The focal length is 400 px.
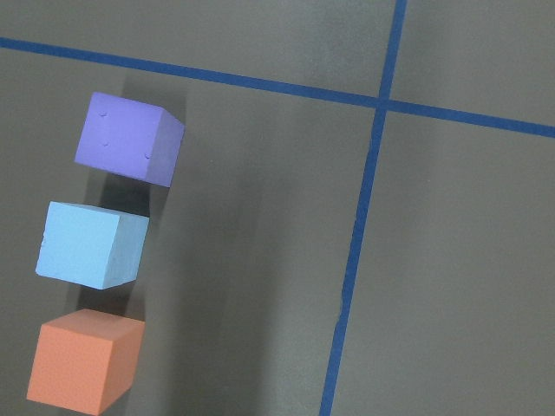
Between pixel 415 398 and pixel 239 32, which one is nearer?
pixel 415 398

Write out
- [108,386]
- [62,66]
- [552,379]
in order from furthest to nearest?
[62,66]
[552,379]
[108,386]

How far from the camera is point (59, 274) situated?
0.303 metres

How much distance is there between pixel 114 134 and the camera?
32.6cm

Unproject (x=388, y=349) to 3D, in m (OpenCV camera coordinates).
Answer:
(0.100, 0.130, 0.362)

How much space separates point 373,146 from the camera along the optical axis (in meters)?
0.374

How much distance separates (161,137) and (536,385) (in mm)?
393

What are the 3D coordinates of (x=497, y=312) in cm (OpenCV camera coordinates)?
(19.7, 9.5, 35.8)

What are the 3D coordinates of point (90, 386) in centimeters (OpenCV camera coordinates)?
(-14.5, 14.0, 31.0)

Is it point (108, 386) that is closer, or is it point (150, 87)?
point (108, 386)

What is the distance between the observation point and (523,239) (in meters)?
0.360

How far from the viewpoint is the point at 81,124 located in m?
0.392

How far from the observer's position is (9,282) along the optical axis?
1.270 feet

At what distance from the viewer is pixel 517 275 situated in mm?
359

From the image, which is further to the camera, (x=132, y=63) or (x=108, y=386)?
(x=132, y=63)

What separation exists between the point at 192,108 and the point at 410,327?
28.9cm

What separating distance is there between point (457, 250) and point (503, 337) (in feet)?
0.283

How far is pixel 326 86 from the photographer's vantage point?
380mm

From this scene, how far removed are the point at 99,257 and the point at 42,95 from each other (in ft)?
0.658

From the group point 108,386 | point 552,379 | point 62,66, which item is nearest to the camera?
point 108,386

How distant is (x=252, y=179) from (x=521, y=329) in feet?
0.911

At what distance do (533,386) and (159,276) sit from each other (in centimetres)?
35.3

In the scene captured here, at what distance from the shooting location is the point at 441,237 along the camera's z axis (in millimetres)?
365
